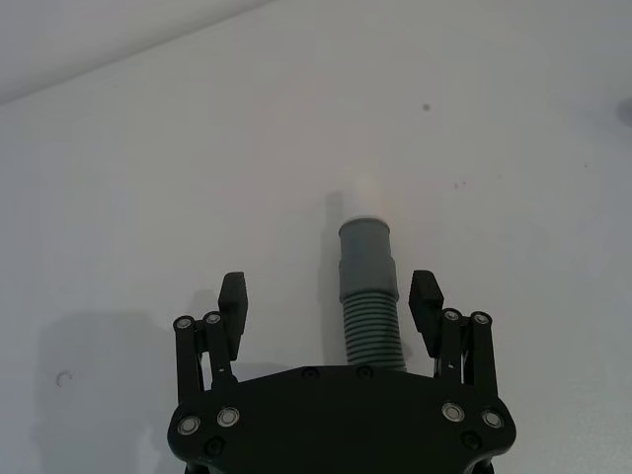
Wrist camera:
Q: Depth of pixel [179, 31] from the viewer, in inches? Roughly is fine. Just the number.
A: 13
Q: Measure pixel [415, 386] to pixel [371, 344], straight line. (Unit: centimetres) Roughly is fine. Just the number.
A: 6
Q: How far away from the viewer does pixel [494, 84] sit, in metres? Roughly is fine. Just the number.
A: 0.28
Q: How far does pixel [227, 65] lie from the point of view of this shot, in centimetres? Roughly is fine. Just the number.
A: 32
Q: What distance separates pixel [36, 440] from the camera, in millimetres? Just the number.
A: 182
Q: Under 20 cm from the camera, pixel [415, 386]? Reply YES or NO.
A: YES
